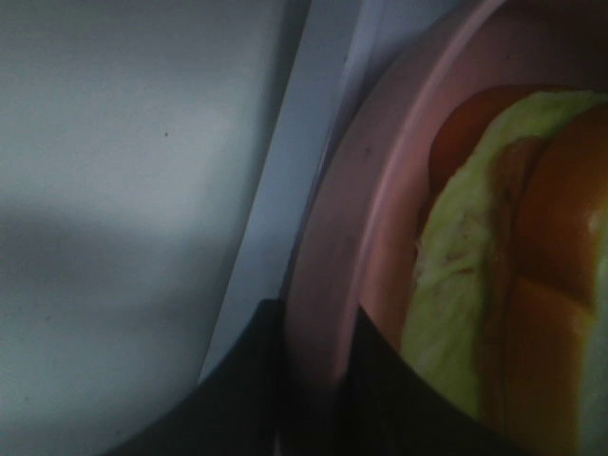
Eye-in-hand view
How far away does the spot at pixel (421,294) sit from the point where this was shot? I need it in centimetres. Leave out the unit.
12.6
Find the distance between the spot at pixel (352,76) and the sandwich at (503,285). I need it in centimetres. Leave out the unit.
6.7
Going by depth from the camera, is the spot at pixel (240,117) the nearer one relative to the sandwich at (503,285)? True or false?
false
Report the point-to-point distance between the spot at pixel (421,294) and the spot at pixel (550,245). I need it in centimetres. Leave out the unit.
3.3
